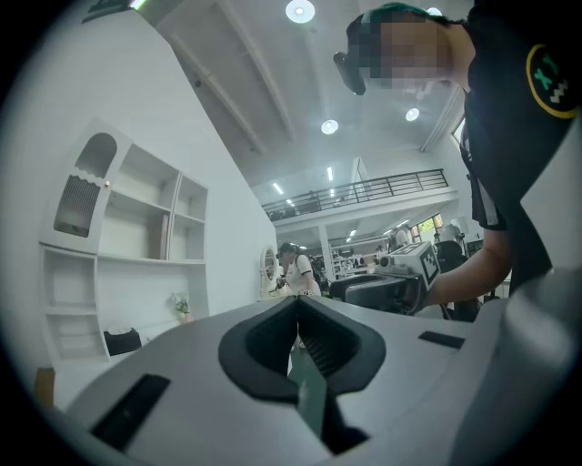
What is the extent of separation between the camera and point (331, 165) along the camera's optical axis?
5327 millimetres

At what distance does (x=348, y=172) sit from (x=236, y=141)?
4.94 m

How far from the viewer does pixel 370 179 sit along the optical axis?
4.72 meters

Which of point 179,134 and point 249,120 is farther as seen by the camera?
point 249,120

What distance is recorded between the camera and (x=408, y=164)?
442.9cm

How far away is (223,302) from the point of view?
49.17 inches

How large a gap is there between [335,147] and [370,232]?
12.765ft

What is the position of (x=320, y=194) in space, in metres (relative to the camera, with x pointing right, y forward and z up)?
(1.238, 5.562, 1.483)

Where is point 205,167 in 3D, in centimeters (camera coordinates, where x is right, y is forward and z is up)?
(-100.6, 139.0, 73.2)

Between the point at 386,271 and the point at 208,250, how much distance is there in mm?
1461

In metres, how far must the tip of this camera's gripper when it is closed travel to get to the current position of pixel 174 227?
1.25

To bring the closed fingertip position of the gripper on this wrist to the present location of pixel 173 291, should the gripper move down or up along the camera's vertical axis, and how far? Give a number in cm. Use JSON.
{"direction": "down", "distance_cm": 41.5}

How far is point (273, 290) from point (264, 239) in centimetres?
97.0

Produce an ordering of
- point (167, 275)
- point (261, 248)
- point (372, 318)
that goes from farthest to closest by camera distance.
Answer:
point (261, 248)
point (167, 275)
point (372, 318)

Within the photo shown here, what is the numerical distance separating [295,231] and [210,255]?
13.604 feet

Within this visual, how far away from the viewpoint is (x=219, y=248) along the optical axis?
55.94 inches

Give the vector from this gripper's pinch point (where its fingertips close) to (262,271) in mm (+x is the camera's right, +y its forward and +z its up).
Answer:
(-472, 2029, -629)

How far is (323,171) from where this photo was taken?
5.45 meters

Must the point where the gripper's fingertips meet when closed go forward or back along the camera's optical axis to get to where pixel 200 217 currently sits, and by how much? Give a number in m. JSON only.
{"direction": "forward", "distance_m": 0.907}

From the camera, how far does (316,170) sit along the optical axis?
547.0 centimetres

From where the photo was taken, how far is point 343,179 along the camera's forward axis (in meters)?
5.53

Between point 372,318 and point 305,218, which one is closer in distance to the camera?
point 372,318

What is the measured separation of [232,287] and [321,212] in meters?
4.05

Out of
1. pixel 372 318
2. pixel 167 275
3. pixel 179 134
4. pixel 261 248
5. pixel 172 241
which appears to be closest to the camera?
pixel 372 318

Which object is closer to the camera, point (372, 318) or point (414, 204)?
point (372, 318)

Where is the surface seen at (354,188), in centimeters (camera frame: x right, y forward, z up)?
(249.2, 500.4, 161.2)

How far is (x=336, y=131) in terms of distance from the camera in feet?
14.71
